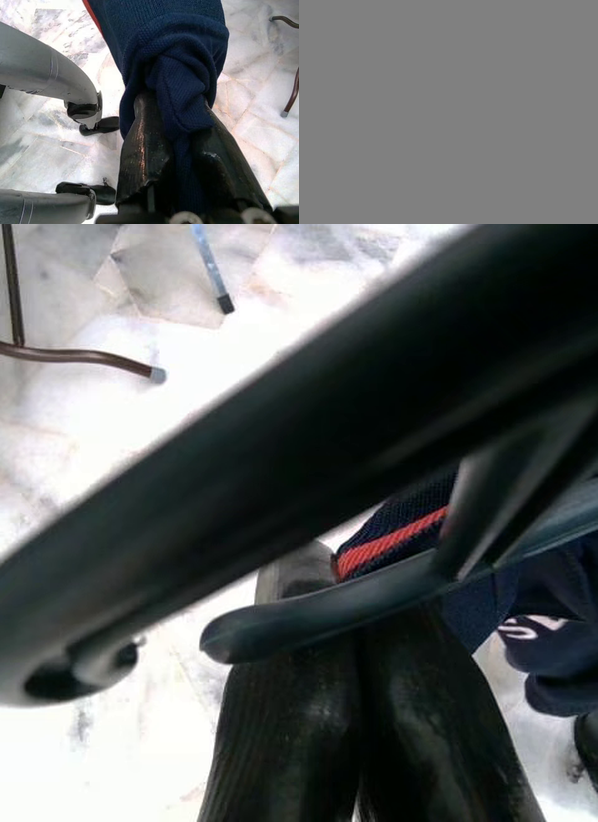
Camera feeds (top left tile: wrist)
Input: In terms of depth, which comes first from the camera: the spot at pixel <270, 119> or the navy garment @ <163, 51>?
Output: Closer: the navy garment @ <163, 51>
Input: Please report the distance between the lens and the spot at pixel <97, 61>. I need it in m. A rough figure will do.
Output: The spot at pixel <97, 61> sits about 0.92 metres away.
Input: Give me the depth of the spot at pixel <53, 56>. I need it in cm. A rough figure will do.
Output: That's 33 centimetres.
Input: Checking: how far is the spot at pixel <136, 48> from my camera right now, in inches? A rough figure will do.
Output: Its depth is about 3 inches.
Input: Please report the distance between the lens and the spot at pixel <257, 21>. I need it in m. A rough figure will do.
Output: Approximately 1.02 metres.
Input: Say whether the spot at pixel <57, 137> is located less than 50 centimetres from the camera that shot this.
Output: No.
